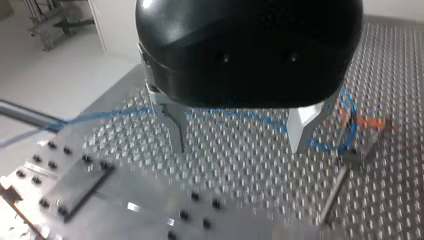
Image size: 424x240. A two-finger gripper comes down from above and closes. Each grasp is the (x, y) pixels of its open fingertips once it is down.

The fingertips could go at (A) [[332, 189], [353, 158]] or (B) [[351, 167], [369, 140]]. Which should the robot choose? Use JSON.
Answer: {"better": "A", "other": "finger_hits_object"}

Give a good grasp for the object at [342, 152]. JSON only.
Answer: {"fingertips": [[321, 165], [366, 181]]}

